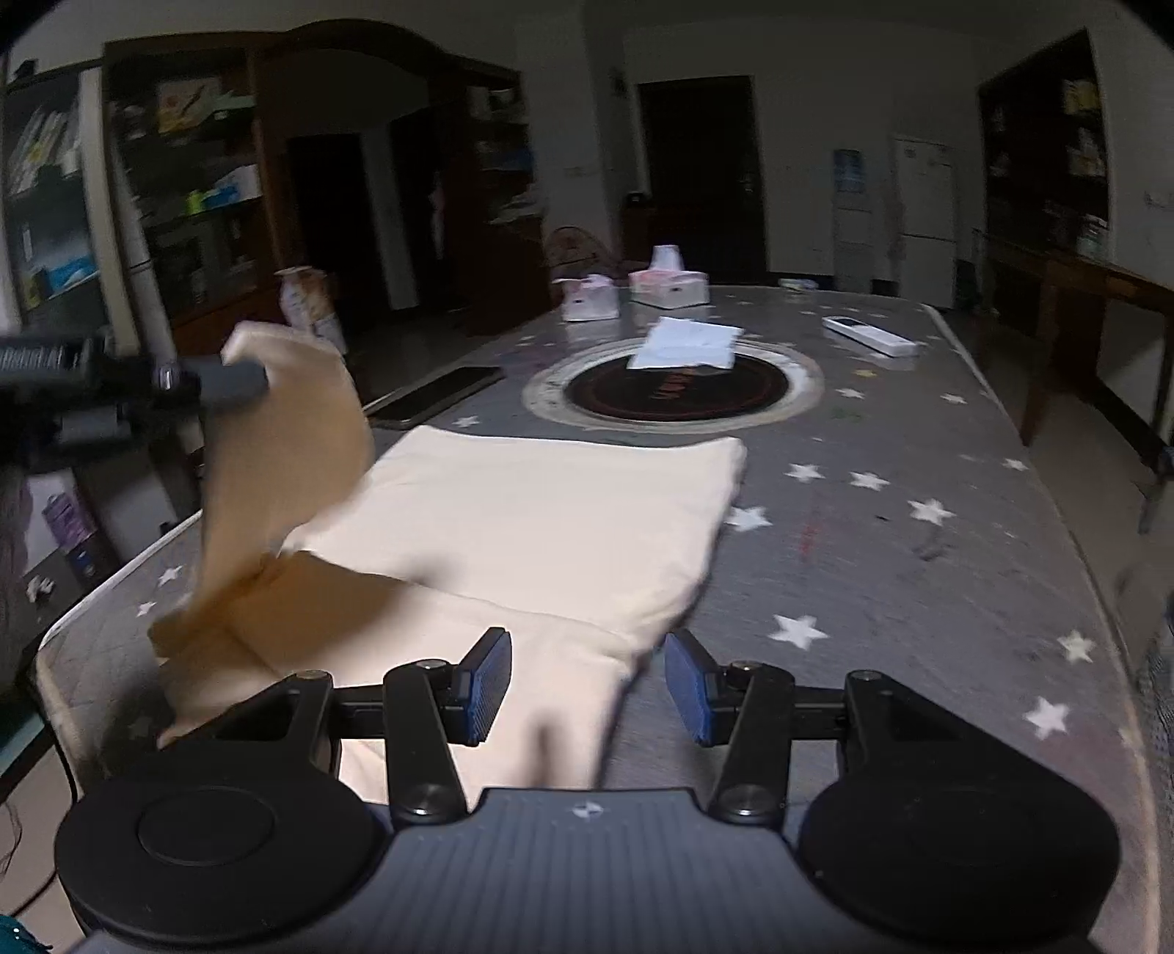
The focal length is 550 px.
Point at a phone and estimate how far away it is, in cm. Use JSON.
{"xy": [434, 393], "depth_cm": 58.7}
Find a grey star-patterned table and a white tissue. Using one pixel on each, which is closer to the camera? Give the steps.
Grey star-patterned table: pixel (918, 558), depth ≈ 26.7 cm
White tissue: pixel (690, 342), depth ≈ 65.3 cm
Compare the depths: 26.7 < 65.3
Closer: grey star-patterned table
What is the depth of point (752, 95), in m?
3.582
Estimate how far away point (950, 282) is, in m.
3.406
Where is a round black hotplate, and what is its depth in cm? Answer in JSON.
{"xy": [676, 382], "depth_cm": 56.1}
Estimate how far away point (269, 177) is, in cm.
186.8
